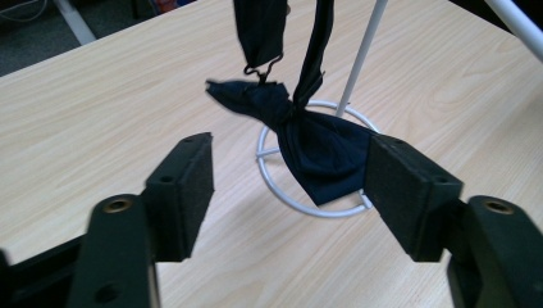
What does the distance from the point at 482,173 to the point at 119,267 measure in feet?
1.123

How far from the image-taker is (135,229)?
6.3 cm

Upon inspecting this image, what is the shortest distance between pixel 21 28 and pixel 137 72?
1.567 metres

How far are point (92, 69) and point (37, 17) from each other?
5.147ft

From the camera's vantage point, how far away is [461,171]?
0.945 ft

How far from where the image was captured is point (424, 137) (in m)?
0.306

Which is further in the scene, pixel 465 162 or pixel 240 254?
pixel 465 162

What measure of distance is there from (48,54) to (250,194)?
1.530 metres

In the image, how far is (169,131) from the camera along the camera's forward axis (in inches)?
11.56

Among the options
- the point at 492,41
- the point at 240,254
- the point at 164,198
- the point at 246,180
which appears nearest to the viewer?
the point at 164,198

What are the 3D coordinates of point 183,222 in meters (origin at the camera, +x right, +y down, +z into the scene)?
(-0.024, 0.018, 0.075)

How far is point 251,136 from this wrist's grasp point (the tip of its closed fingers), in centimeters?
18.7

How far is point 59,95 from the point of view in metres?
0.311

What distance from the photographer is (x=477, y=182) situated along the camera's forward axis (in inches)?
11.11

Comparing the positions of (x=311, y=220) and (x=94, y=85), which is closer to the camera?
(x=311, y=220)

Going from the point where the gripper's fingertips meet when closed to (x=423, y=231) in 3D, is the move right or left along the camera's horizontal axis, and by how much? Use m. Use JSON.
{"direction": "right", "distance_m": 0.032}

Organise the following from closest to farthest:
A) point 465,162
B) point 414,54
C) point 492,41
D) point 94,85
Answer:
point 465,162
point 94,85
point 414,54
point 492,41

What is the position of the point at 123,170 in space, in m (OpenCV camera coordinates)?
(-0.144, 0.015, 0.268)

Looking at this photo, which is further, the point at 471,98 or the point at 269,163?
the point at 471,98

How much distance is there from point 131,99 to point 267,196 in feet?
0.630

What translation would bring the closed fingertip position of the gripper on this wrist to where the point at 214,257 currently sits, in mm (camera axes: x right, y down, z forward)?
(-58, 84, 121)

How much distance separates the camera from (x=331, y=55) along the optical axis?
14.50 inches

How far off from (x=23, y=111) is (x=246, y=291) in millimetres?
302

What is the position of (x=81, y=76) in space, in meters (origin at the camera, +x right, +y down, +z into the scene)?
(-0.226, -0.092, 0.327)

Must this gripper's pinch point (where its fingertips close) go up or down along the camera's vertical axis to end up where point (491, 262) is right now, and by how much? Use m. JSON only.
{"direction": "down", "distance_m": 0.020}

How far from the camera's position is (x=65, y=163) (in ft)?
0.882

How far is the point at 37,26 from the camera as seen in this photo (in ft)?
4.513
